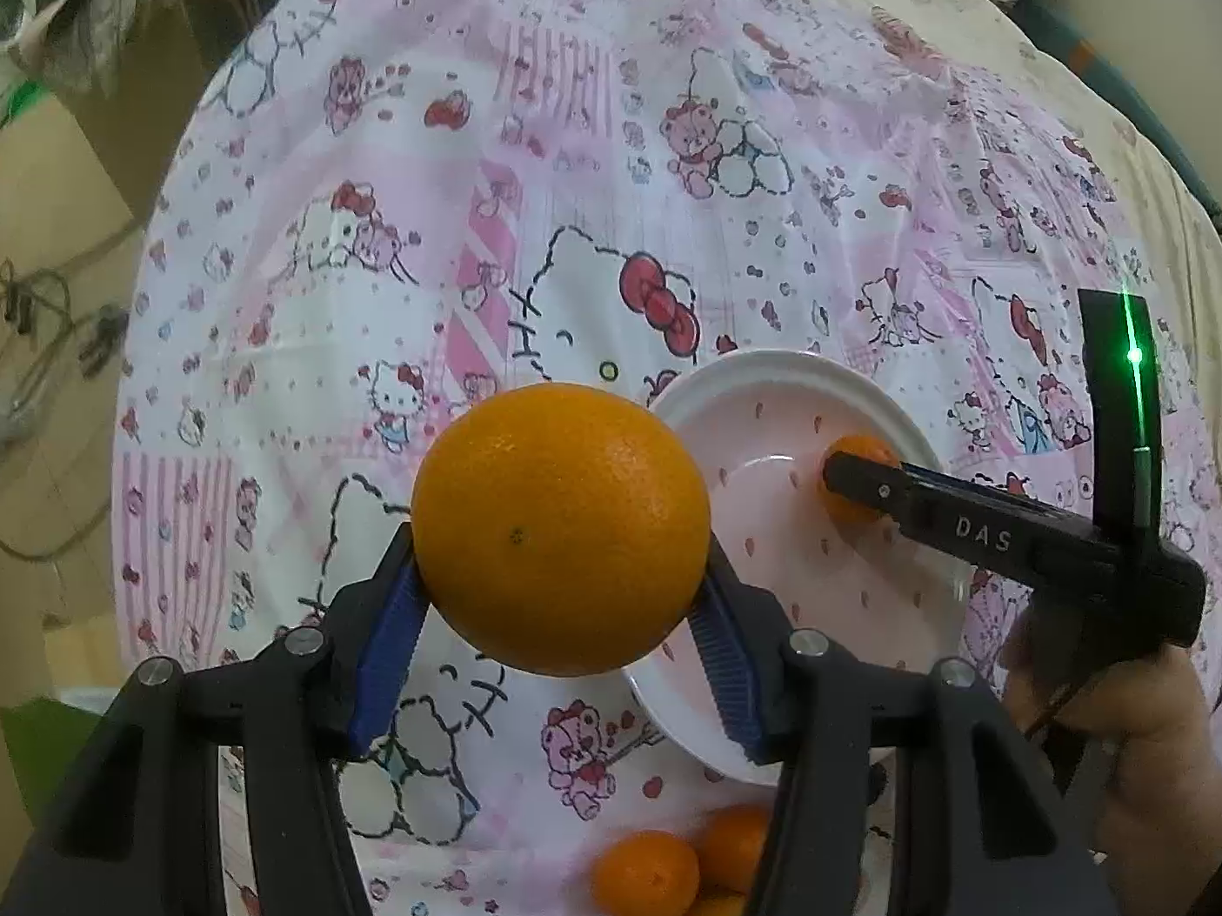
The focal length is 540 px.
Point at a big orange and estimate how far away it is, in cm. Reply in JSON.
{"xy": [558, 504], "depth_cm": 8.8}
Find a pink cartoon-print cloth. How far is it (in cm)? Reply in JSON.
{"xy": [530, 136], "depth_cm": 28.1}
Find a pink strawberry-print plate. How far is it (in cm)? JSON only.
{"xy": [757, 418], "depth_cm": 24.3}
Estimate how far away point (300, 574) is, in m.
0.174
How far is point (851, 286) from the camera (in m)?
0.284
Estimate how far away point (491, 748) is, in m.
0.164
